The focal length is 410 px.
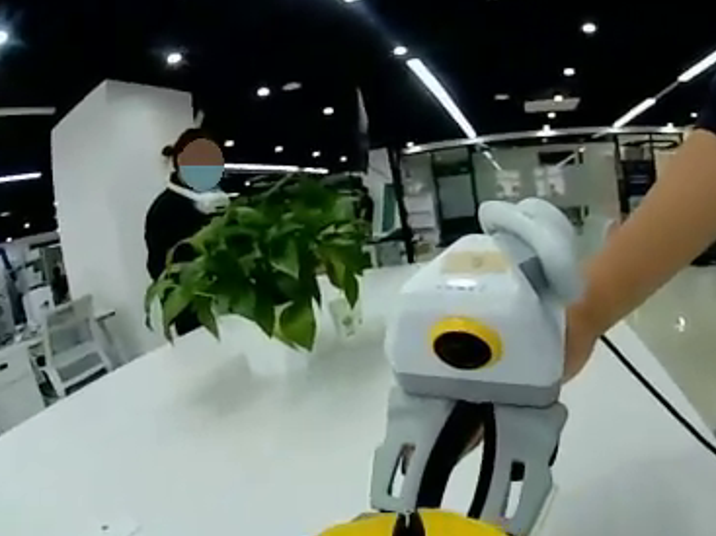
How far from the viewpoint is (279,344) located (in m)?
0.899

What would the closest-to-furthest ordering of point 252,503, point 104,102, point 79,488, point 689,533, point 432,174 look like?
point 689,533
point 252,503
point 79,488
point 104,102
point 432,174

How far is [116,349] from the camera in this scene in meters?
2.598

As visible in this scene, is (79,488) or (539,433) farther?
(79,488)

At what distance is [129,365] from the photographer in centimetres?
96.7

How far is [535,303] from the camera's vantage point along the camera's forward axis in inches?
5.63

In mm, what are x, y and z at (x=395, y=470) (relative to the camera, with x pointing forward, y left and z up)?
(168, -15, -91)

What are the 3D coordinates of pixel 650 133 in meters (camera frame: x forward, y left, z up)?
(4.692, -4.146, 2.164)

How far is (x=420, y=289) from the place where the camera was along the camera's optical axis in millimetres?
153

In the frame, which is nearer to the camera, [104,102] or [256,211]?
[256,211]

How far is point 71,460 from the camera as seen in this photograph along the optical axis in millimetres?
465

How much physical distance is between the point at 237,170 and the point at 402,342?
5.243 meters

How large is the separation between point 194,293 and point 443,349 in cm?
53.7

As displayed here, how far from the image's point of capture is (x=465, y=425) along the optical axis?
0.589 feet

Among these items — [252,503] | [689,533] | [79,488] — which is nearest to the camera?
[689,533]

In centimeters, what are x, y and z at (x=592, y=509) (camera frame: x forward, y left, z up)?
(24.4, -18.3, -18.7)

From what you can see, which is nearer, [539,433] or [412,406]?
[539,433]

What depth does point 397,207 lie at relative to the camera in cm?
206.0

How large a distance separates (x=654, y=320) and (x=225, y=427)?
3524 millimetres

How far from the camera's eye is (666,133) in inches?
180.89

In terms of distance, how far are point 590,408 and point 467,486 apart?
18.9cm

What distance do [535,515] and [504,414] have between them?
49 millimetres

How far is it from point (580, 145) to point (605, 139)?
1.354 ft
